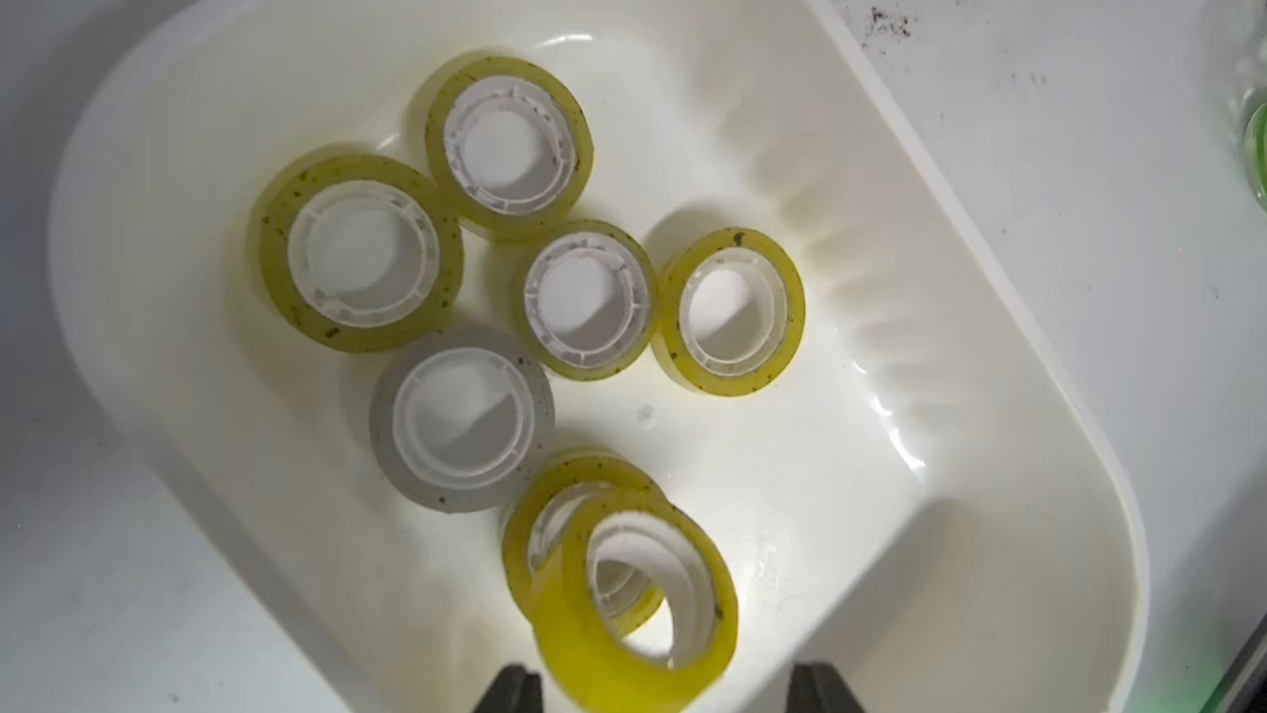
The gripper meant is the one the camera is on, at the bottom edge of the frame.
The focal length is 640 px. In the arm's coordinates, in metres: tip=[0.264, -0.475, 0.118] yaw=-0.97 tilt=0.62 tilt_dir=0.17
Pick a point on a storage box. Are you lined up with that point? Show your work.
Storage box: at (904, 561)
Going straight down, the gripper lands at: (573, 537)
Error right in the image ≈ 0.112 m
Error up in the image ≈ -0.014 m
Image right, in the arm's axes = (cos(yaw), sin(yaw)) = (cos(-0.97), sin(-0.97)) = (0.565, -0.825)
Image up, in the arm's axes = (-sin(yaw), cos(yaw)) = (0.825, 0.565)
Move = error right × image right + error up × image up = 0.112 × (0.565, -0.825) + (-0.014) × (0.825, 0.565) = (0.052, -0.100) m
Target = tip + move = (0.264, -0.475) + (0.052, -0.100) = (0.316, -0.575) m
Length of the move = √(0.052² + (-0.100)²) = 0.113 m
Lined up (within 0.02 m)? 0.113 ≥ 0.02, so no
